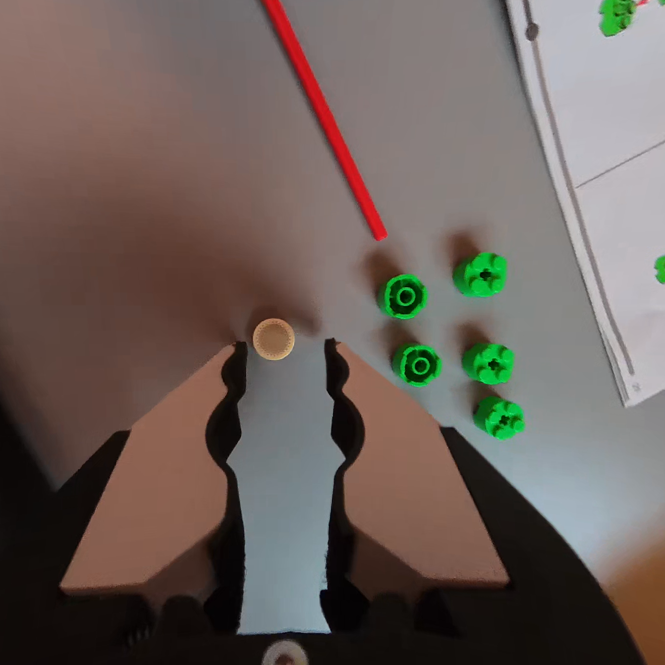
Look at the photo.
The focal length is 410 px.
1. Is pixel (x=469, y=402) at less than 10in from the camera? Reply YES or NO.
YES.
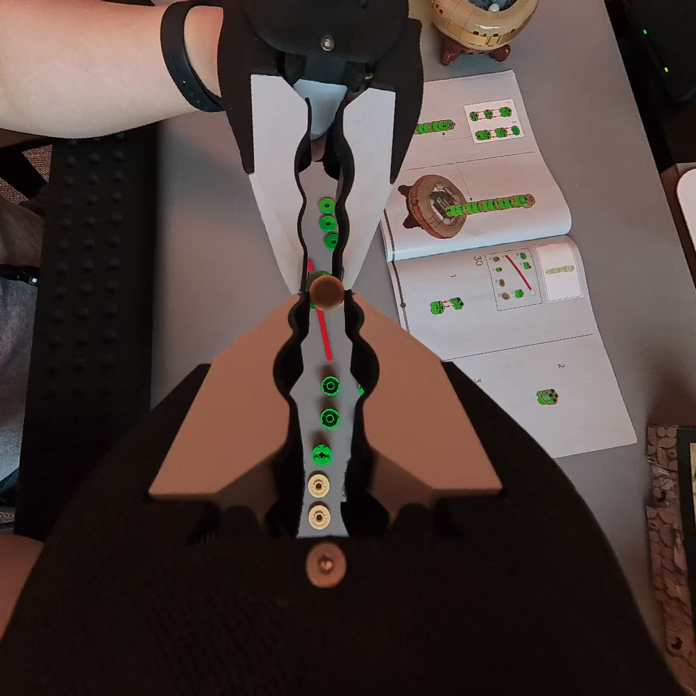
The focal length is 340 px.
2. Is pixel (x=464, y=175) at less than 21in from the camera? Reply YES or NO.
YES.
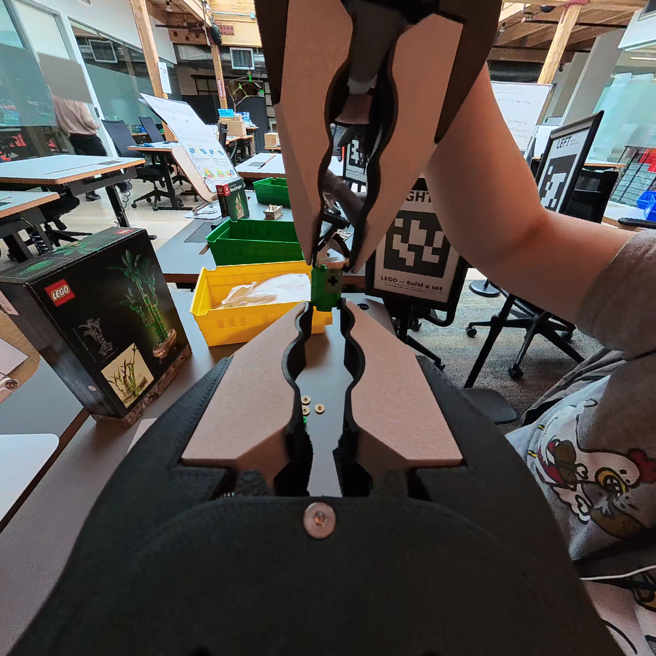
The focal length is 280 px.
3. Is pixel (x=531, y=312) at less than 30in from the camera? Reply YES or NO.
NO.
